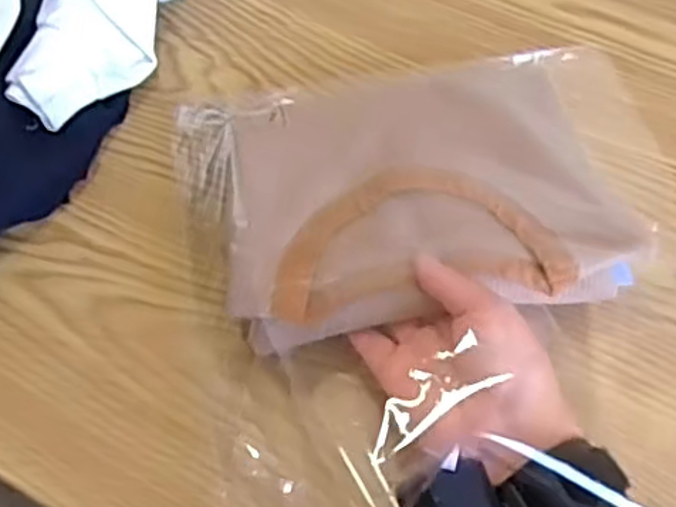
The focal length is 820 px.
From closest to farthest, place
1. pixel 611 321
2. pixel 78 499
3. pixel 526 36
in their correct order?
pixel 78 499, pixel 611 321, pixel 526 36

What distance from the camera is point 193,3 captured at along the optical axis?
606 mm

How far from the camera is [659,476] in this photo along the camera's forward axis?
399 millimetres

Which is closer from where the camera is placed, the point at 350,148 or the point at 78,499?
the point at 78,499

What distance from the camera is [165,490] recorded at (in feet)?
1.340

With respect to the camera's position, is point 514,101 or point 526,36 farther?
point 526,36

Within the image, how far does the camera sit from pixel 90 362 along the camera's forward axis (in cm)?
44.2

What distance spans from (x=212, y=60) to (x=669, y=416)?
373 mm

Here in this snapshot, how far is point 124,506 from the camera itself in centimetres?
40.4

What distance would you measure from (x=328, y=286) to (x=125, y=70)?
228mm

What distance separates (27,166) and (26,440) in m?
0.166

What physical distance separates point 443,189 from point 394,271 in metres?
0.060

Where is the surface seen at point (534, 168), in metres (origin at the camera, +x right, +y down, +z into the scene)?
(0.111, -0.048, 0.457)

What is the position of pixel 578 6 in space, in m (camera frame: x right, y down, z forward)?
(0.178, -0.183, 0.601)

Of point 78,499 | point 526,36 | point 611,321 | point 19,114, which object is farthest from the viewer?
point 526,36

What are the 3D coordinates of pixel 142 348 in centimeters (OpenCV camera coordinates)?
(-10.4, 5.1, 44.4)

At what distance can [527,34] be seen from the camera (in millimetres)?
573

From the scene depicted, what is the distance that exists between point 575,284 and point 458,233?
0.212 ft

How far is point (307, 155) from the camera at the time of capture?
1.510 feet

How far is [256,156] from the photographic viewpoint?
468 millimetres

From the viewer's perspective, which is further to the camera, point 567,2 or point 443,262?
point 567,2

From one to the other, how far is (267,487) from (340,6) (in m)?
0.358

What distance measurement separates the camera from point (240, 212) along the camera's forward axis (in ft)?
1.450
